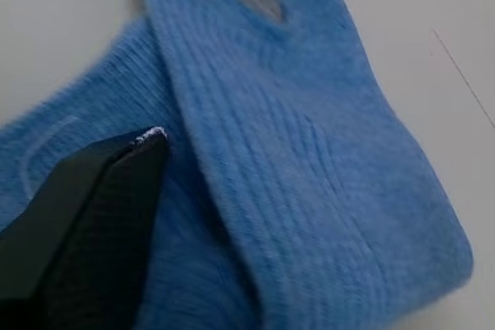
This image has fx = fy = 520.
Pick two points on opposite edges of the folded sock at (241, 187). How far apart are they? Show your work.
Real size ~ 7.3 cm
Endpoints: (102, 59), (389, 323)
Size in pixels = sqrt((389 - 102)**2 + (323 - 59)**2) = 390 px
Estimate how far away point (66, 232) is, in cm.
6.2
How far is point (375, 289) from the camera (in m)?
0.091
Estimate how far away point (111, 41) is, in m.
0.110
